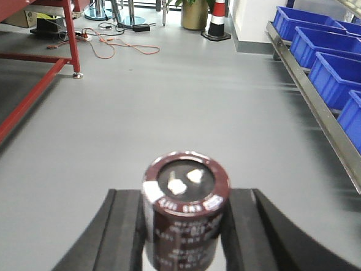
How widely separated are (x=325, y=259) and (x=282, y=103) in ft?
7.11

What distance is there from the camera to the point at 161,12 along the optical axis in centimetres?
325.5

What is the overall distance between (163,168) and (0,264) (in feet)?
4.49

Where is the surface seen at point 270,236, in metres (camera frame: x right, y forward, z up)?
(0.028, 0.096, -0.032)

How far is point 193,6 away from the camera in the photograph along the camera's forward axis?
109.62 inches

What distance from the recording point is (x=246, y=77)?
2.38 meters

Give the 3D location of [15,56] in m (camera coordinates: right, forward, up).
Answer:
(-1.194, 2.204, 0.570)

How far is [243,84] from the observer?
228.2 centimetres

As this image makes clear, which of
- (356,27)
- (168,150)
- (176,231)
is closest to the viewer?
(176,231)

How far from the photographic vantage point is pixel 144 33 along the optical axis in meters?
2.90

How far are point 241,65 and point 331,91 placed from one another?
1108mm

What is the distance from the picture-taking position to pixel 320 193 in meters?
1.54

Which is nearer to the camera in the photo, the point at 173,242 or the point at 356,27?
the point at 173,242

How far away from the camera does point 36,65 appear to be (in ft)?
7.71

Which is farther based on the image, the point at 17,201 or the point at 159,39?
the point at 159,39

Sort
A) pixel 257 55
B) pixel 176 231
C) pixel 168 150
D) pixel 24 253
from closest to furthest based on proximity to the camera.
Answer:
pixel 176 231
pixel 24 253
pixel 168 150
pixel 257 55

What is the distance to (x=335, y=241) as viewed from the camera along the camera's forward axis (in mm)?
1345

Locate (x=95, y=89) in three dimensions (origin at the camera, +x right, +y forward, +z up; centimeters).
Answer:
(-60.1, 214.3, 32.7)

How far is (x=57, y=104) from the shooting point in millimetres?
1986

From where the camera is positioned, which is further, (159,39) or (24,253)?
(159,39)

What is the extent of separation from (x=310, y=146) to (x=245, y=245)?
1.86 m

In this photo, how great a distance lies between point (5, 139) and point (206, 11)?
2043 millimetres

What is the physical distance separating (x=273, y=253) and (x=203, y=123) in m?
1.83
